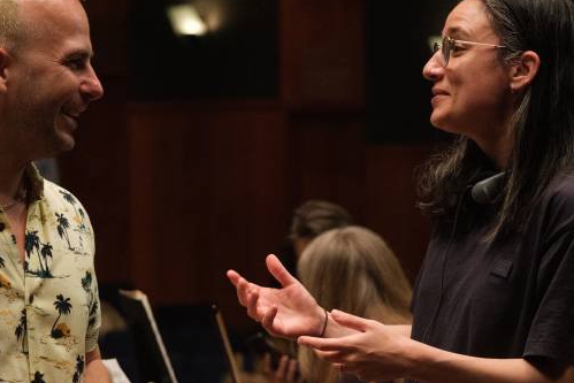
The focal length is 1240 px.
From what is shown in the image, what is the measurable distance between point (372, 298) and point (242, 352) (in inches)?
226

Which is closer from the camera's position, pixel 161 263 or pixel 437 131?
pixel 437 131

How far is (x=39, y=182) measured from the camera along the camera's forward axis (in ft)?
6.77

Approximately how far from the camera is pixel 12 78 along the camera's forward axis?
6.28ft

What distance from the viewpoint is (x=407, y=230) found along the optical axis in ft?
30.9

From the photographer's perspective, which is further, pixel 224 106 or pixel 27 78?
pixel 224 106

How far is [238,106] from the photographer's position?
10.7m

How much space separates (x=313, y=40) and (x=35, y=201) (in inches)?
324

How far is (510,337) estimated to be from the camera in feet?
6.56

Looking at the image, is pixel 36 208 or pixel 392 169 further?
pixel 392 169

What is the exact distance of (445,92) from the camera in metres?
2.16

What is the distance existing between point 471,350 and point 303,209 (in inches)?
130

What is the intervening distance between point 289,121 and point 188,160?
116 centimetres

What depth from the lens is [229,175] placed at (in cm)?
1090

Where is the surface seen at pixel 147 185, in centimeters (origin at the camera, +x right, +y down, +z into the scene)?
(-127, -5, 1135)

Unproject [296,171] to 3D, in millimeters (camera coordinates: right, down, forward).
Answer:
(78, -166, 10567)

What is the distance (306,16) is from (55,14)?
8.32m

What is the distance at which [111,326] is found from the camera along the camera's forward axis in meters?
8.85

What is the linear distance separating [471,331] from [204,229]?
9123mm

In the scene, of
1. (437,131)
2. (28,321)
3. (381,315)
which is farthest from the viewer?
(437,131)

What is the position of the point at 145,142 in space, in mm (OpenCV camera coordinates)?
(-1287, -449, 11303)

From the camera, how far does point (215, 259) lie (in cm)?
1097

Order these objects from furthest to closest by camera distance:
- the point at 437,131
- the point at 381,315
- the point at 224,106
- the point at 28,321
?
the point at 224,106, the point at 437,131, the point at 381,315, the point at 28,321
